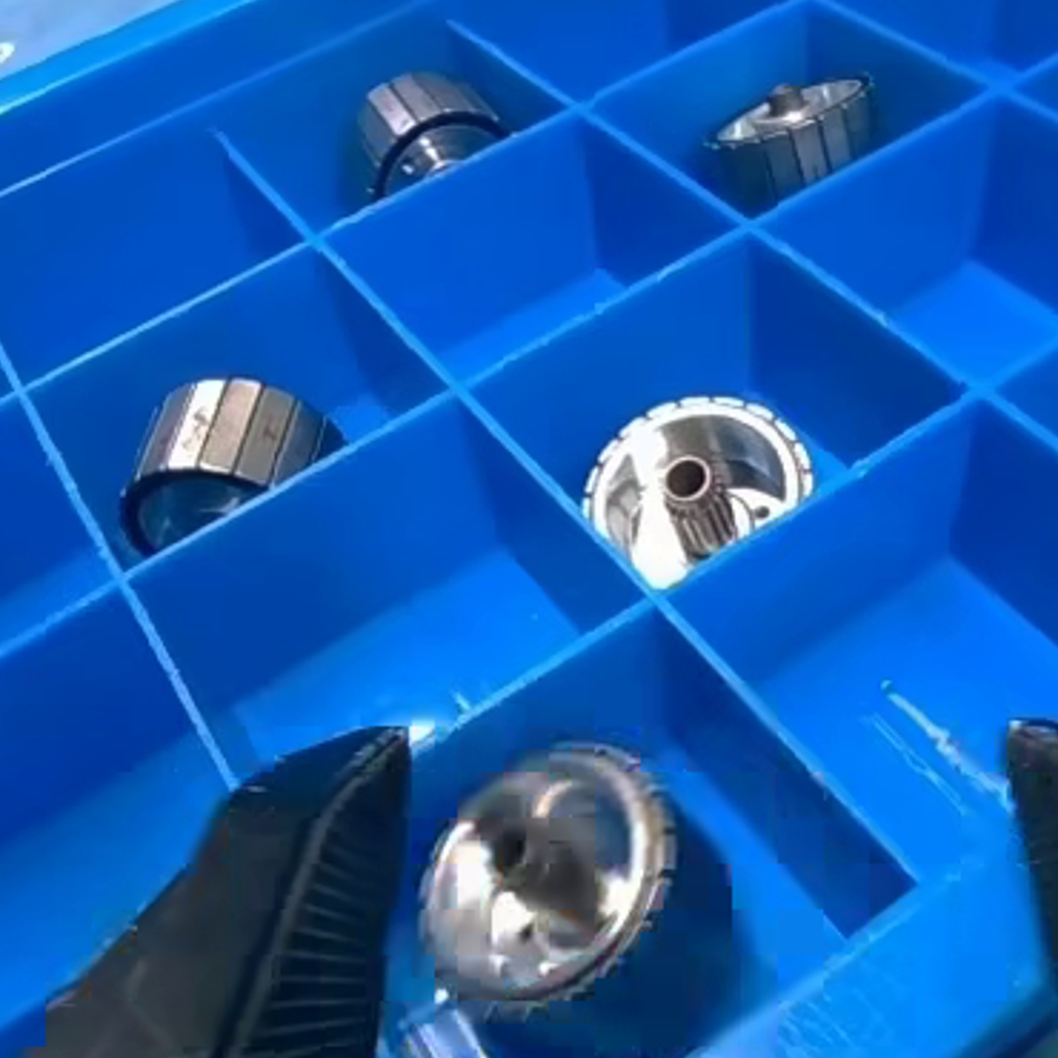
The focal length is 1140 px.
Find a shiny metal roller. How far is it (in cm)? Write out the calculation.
Position in the image: (427, 121)
Edge pixels: (364, 149), (479, 97)
Size in the image = sqrt((479 - 364)**2 + (149 - 97)**2) = 126 px
Actual size ~ 2.4 cm
Distance from the camera = focal length * actual size / size in the image = 1140 * 2.4 / 126 = 21.7 cm
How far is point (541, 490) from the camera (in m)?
0.158
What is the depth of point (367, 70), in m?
0.218
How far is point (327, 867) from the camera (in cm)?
7.8
